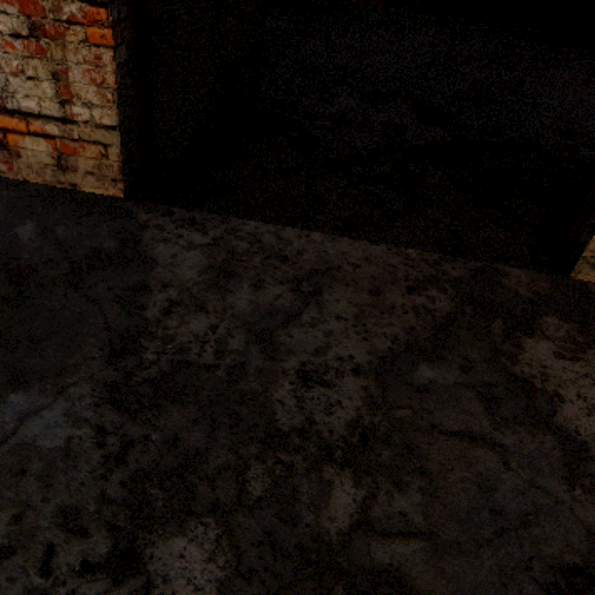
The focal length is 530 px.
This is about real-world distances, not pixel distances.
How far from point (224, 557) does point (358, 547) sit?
399 millimetres

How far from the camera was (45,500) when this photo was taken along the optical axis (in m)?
1.49

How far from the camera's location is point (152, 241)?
274cm

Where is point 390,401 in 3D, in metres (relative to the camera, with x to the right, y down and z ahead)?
(0.33, 0.40, 2.08)

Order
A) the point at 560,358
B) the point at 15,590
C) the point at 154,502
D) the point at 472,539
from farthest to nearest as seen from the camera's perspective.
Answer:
the point at 560,358 → the point at 472,539 → the point at 154,502 → the point at 15,590

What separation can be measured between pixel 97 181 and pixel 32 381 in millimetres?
1543

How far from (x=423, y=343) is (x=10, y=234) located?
2.09m

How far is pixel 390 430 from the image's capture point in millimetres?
1963

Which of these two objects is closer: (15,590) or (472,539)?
(15,590)

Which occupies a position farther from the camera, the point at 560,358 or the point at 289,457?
the point at 560,358

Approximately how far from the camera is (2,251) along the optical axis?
249 cm

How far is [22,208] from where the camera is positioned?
284cm

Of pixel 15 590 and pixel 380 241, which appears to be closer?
pixel 15 590

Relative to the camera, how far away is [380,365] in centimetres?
224

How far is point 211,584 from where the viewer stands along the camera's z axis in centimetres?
139

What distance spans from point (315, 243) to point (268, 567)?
1815 millimetres

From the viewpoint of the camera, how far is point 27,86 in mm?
2769

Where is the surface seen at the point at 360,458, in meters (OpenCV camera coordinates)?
(0.20, 0.56, 1.84)

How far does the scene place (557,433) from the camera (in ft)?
6.84

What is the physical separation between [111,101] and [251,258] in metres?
1.10

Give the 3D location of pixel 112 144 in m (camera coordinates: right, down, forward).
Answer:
(-1.02, -0.83, 2.89)

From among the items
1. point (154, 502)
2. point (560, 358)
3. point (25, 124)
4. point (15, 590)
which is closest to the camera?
point (15, 590)

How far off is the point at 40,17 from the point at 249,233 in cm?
146
